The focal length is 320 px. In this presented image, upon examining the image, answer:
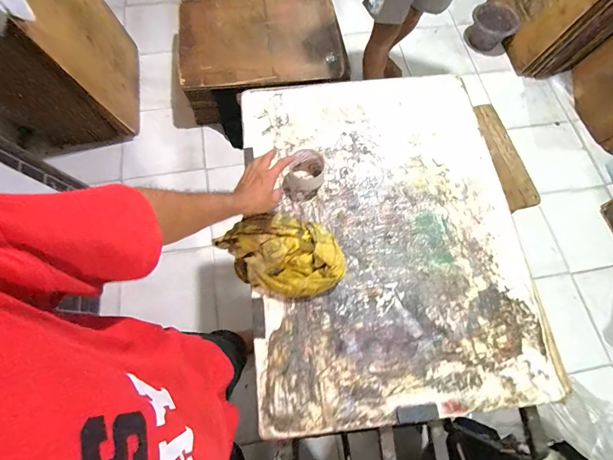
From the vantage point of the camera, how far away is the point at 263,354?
2.091 feet

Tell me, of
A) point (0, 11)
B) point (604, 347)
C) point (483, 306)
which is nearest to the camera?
point (483, 306)

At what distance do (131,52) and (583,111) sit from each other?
2.52 meters

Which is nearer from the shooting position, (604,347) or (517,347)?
(517,347)

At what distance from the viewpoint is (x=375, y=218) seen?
0.74 meters

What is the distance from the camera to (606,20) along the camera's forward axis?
5.235 feet

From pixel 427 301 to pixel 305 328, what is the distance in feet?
0.85

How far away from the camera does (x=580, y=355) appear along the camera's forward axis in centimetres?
137.1

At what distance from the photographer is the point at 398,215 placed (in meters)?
0.75

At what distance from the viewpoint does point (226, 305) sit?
4.600 ft

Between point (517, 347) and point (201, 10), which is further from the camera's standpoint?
point (201, 10)

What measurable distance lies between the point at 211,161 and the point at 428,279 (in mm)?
1299

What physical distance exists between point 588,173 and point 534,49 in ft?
2.47

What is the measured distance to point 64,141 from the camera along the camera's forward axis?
1577 mm

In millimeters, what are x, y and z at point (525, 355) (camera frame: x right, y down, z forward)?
(434, 250, 642)

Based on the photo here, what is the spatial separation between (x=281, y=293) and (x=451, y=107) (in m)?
0.65

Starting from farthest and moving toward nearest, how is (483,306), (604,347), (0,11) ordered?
(604,347)
(0,11)
(483,306)

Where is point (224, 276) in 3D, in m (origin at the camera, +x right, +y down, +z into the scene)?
(-0.364, 0.205, 1.427)

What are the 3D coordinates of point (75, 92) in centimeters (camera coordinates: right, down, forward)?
(-98.6, -58.6, 138.3)

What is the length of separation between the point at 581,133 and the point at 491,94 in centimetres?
53.4

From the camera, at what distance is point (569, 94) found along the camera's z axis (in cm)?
189.5

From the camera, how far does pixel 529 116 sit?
5.862 feet

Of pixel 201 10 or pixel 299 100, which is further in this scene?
pixel 201 10
